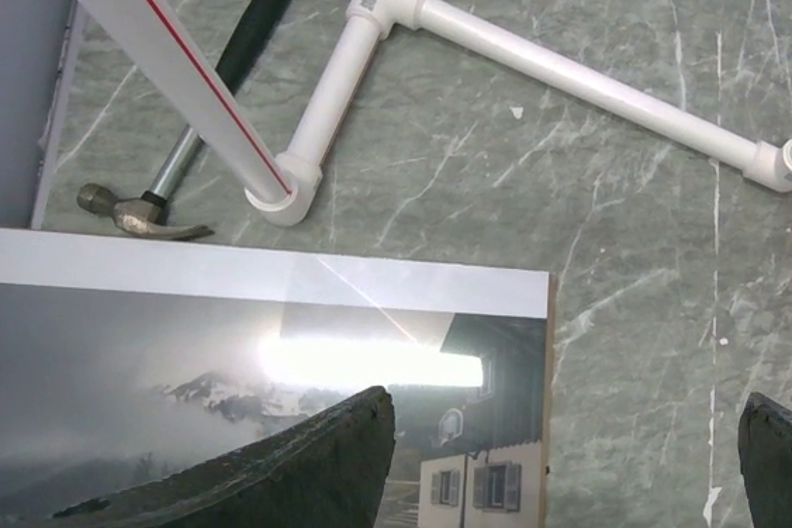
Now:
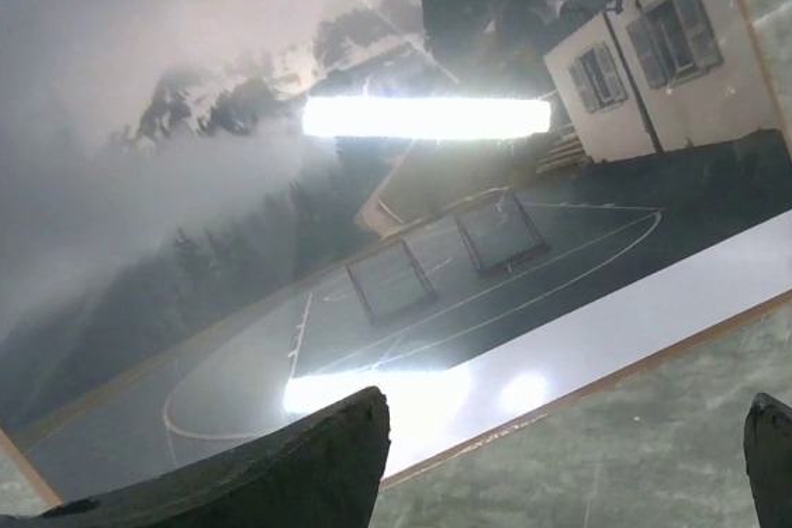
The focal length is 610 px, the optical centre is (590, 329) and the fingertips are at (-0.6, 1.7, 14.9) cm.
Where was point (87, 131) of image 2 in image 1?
[145, 377]
